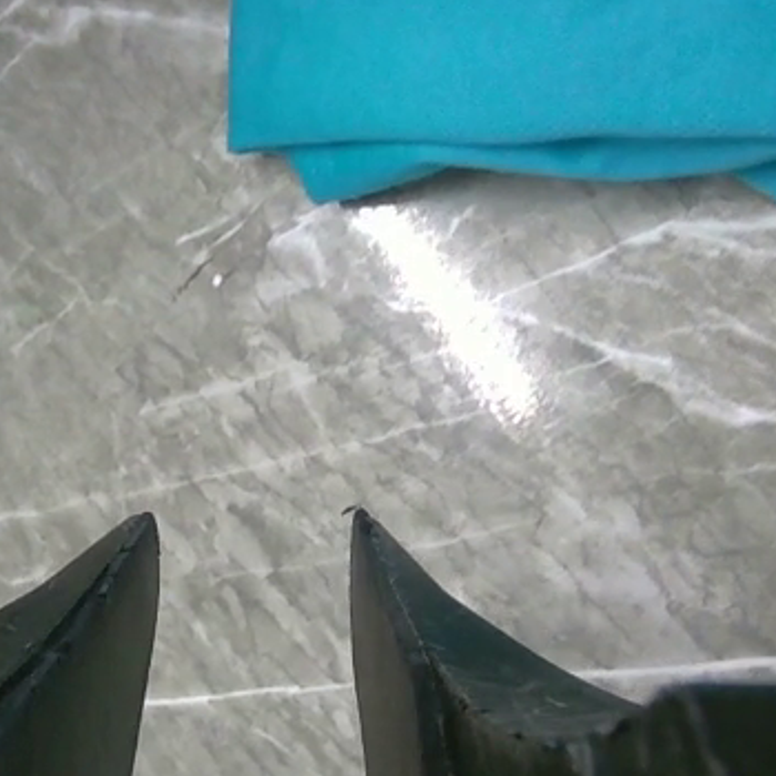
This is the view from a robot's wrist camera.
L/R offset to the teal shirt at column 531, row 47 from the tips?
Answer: Right 2.5 in.
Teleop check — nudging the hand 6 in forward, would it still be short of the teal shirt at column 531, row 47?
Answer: No.
